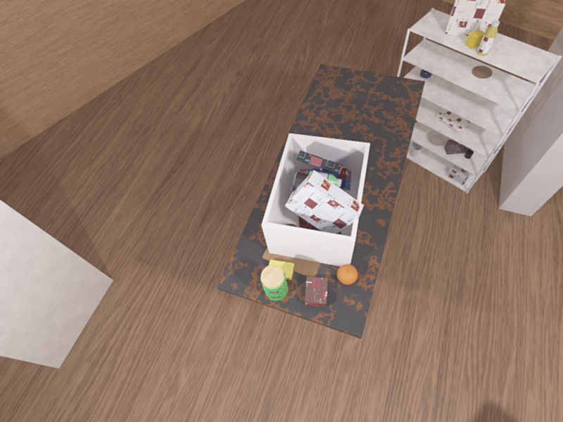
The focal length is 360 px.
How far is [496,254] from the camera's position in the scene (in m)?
2.127

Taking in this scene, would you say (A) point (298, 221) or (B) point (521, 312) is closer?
(A) point (298, 221)

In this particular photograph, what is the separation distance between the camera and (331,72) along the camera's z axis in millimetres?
1841

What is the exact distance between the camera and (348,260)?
1243mm

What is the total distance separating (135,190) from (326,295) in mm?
1880

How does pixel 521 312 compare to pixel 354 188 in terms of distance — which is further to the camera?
pixel 521 312

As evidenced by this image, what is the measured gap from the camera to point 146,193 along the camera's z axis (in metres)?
2.572

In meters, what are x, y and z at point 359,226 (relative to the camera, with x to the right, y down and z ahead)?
(0.298, 0.061, 1.379)

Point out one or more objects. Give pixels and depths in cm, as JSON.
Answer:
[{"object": "box", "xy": [319, 162], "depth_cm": 127.0}, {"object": "jar", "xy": [274, 282], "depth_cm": 114.5}]

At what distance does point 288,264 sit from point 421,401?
1.112m

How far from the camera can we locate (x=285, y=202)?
4.710 ft

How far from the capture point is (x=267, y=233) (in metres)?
1.207

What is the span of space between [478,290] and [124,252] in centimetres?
216.3

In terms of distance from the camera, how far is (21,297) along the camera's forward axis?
1652 mm

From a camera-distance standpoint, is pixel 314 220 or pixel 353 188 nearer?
pixel 314 220

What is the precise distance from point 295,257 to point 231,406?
1.014 metres

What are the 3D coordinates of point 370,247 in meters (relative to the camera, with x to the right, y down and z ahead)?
(0.330, 0.134, 1.332)

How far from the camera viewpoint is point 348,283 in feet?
4.037
